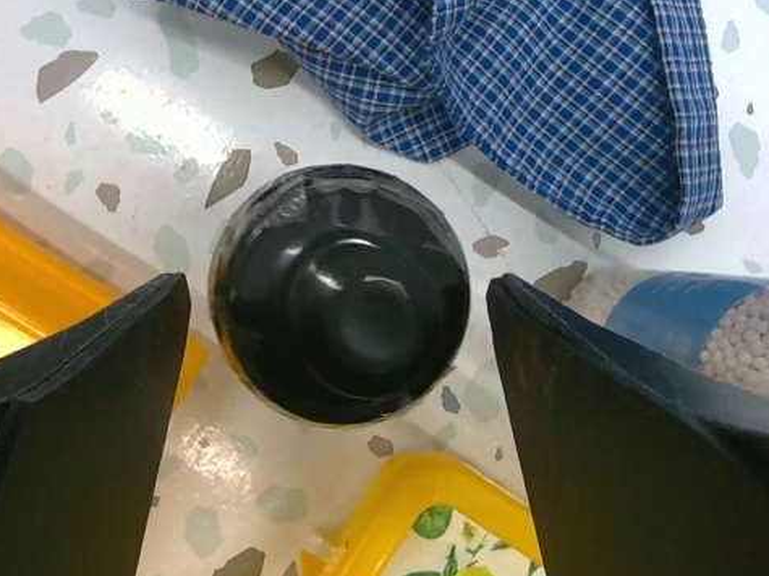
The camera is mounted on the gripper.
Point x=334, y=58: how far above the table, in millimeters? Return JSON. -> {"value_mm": 31}
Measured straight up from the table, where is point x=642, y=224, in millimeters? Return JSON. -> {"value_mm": 29}
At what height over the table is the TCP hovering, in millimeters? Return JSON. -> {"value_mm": 95}
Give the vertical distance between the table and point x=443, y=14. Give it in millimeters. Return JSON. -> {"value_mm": 65}
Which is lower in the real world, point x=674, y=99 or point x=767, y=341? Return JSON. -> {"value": "point x=674, y=99"}
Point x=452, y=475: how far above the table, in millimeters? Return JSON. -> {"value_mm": 60}
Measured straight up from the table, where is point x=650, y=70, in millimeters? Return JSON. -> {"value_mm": 43}
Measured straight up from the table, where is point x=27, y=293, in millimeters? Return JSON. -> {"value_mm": 41}
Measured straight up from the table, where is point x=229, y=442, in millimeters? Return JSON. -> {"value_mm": 0}
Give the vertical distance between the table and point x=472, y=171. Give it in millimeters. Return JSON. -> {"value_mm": 0}
